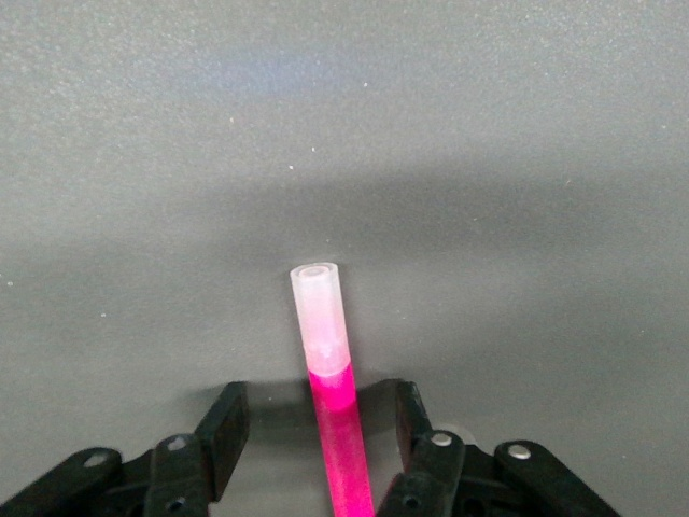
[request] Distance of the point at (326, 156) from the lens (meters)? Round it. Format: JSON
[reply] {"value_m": 0.13}
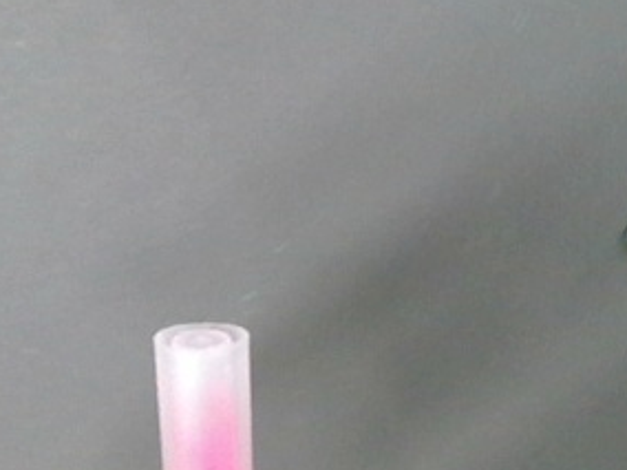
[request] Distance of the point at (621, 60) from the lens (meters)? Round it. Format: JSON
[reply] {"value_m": 0.45}
